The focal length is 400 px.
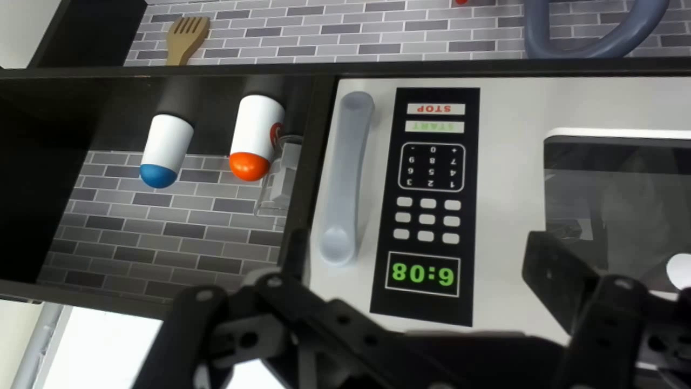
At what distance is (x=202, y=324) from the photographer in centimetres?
9.5

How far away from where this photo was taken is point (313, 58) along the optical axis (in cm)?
41.2

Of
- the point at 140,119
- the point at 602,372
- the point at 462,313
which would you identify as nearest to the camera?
the point at 602,372

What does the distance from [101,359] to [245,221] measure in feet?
1.470

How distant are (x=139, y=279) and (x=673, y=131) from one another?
1.334 ft

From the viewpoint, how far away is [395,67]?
0.788 feet

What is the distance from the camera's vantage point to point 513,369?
85 mm

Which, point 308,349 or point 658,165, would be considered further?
point 658,165

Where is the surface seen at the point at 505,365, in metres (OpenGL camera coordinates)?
(0.035, -0.037, -0.086)

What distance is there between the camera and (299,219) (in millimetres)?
219

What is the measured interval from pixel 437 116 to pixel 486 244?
7.7cm

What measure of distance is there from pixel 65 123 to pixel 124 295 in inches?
6.77

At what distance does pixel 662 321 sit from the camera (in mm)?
111

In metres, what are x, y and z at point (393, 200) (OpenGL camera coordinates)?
(0.026, -0.002, -0.215)

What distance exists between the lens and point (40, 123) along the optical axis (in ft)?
1.236

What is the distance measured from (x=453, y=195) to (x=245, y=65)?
0.161 metres

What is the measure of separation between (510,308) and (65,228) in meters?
0.421

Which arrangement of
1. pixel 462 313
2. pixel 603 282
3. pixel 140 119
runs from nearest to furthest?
pixel 603 282 → pixel 462 313 → pixel 140 119

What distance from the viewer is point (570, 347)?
0.267 feet

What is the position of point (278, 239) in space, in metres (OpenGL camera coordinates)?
(-0.059, -0.037, -0.347)

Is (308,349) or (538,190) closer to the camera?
(308,349)

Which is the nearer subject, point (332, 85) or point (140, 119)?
point (332, 85)

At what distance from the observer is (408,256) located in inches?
7.99
